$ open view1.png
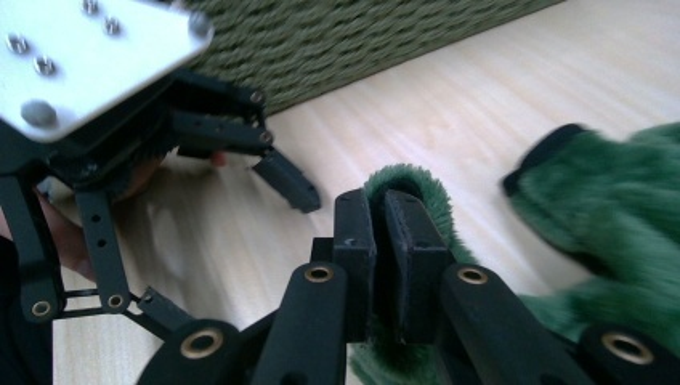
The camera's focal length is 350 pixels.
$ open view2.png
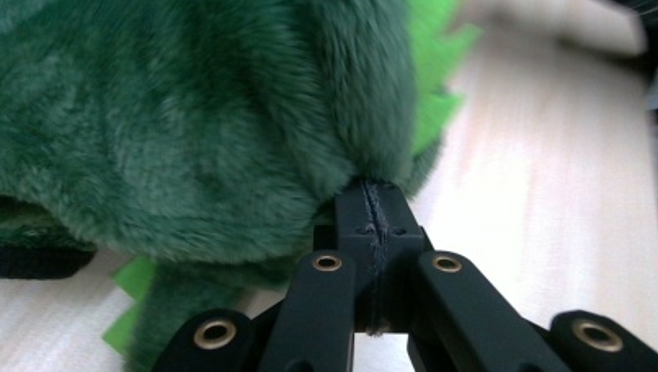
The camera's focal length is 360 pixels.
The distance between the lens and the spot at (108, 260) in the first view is 0.14 m.
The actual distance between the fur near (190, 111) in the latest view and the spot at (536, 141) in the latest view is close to 0.17 m.
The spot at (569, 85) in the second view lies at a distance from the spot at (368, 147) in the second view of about 0.19 m.
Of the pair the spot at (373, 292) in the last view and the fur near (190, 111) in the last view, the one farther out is the fur near (190, 111) in the last view.
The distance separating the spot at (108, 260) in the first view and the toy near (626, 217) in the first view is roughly 0.21 m.
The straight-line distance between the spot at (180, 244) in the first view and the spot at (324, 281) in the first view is 0.17 m.
